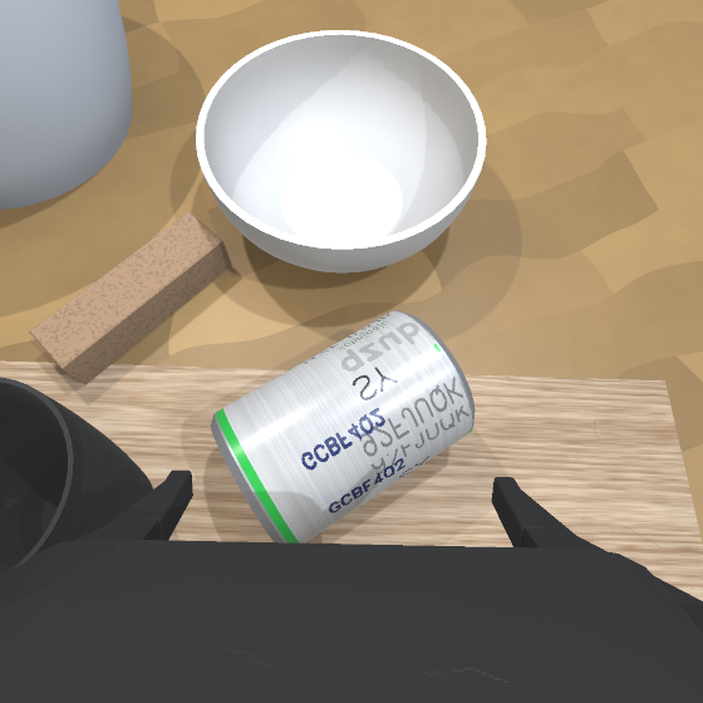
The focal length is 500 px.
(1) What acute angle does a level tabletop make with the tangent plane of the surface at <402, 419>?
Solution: 31°
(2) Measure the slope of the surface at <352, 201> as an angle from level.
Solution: 0°
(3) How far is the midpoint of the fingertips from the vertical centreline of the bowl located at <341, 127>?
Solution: 21 centimetres
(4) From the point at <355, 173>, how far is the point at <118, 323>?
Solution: 19 centimetres
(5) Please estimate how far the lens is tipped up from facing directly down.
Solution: 23°
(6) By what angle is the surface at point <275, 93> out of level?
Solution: 68°
